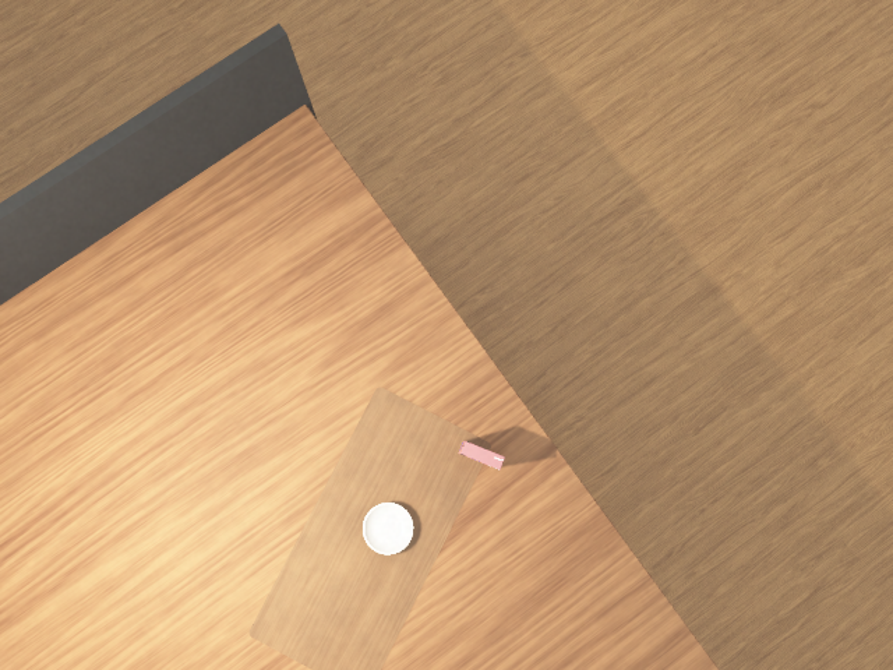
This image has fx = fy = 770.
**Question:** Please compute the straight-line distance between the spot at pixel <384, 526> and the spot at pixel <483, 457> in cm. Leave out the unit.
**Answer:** 20.3

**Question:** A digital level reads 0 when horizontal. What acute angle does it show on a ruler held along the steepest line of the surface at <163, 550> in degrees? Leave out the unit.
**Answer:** 0

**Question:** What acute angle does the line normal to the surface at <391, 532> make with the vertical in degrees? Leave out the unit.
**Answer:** 1

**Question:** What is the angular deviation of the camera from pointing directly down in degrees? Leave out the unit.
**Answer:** 8

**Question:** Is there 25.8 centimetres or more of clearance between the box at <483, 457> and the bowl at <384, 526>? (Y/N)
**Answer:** N

